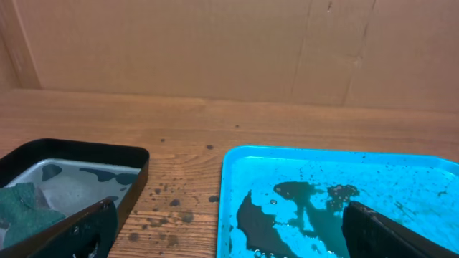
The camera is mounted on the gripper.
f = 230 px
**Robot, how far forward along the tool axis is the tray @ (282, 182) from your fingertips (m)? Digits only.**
0.21

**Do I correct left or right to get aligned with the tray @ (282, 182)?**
right

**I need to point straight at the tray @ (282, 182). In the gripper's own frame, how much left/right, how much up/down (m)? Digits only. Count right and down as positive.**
(0.08, 0.15)

